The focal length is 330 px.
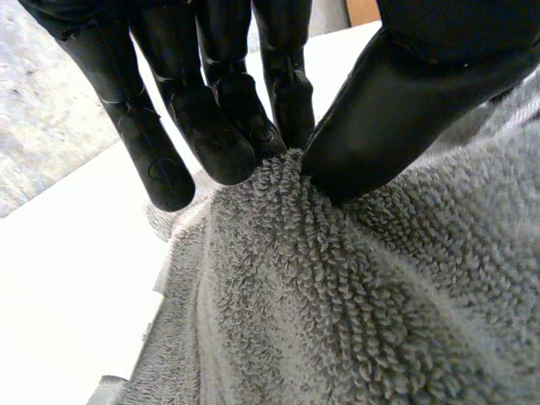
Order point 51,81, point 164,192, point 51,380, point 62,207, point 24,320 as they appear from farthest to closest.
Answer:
point 51,81
point 62,207
point 24,320
point 51,380
point 164,192

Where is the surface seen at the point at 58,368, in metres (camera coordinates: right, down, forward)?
(-0.133, 0.102, 0.205)

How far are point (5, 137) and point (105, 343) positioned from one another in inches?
19.35

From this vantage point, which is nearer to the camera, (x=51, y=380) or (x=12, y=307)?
(x=51, y=380)

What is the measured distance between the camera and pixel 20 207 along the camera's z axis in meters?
0.55

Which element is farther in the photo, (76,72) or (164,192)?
(76,72)

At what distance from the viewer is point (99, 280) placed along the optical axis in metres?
0.27

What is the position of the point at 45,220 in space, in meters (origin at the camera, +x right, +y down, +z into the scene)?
(-0.306, 0.021, 0.445)

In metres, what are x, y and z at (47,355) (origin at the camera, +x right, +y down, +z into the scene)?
(-0.149, 0.100, 0.219)

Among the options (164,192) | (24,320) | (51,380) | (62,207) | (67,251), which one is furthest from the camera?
(62,207)

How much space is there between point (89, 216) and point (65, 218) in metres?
0.06

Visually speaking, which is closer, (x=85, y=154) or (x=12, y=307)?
(x=12, y=307)

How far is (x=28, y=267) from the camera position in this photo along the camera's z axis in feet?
1.13

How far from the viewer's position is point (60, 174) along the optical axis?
23.09 inches

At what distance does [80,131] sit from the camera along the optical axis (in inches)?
23.77

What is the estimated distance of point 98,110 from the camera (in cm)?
62.3

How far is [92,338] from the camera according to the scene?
21.4 cm

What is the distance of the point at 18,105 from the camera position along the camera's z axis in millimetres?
531

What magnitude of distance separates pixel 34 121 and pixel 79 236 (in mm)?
322

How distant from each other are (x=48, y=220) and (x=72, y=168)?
19.3 centimetres

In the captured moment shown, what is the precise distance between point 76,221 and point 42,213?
0.12 metres

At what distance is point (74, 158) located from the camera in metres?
0.60

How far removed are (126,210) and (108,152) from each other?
0.31 metres
